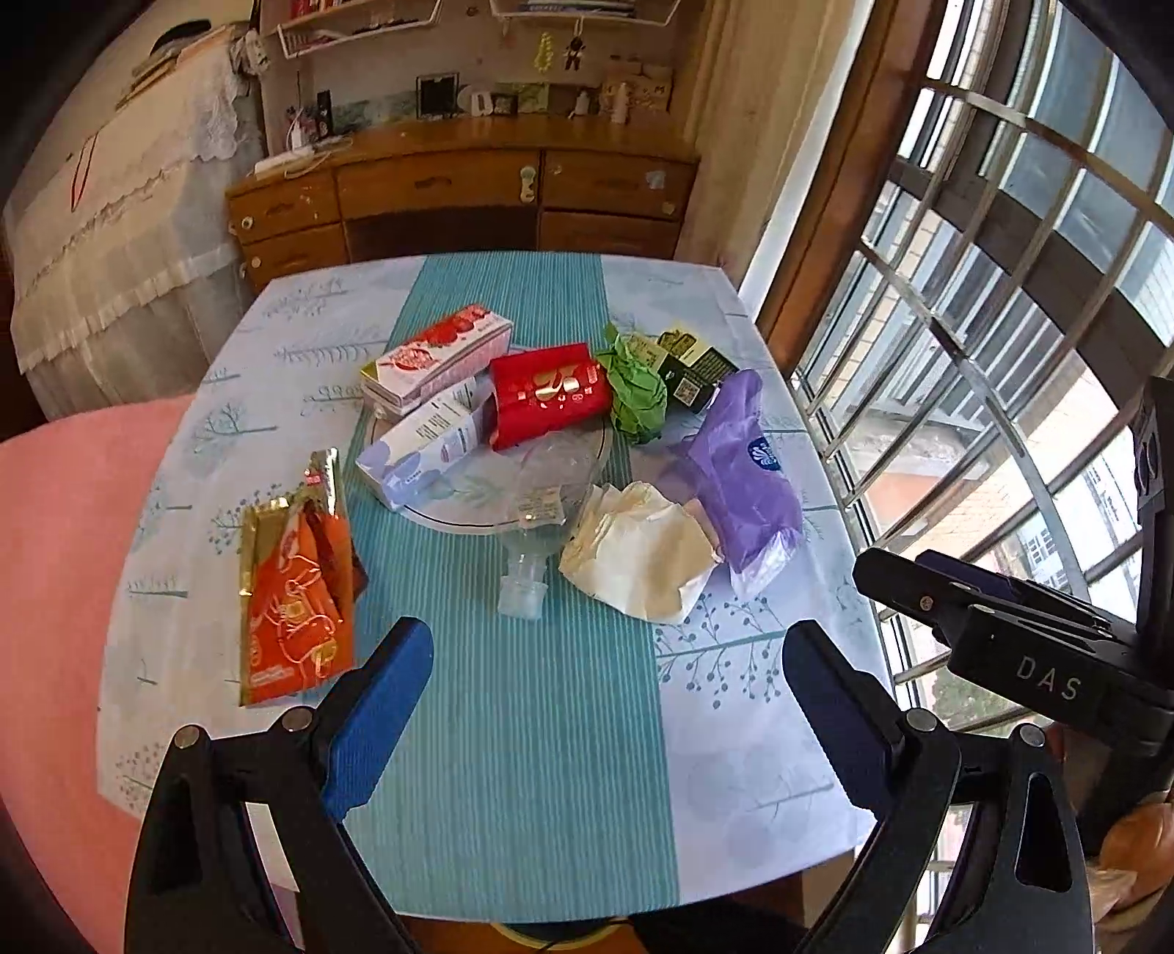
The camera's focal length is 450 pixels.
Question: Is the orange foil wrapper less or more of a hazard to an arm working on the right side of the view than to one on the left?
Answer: Less

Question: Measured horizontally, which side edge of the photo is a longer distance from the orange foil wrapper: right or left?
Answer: Right

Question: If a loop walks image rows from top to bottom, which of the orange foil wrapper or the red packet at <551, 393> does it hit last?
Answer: The orange foil wrapper

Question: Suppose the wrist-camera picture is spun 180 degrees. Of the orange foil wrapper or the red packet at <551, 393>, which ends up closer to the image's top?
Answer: The orange foil wrapper

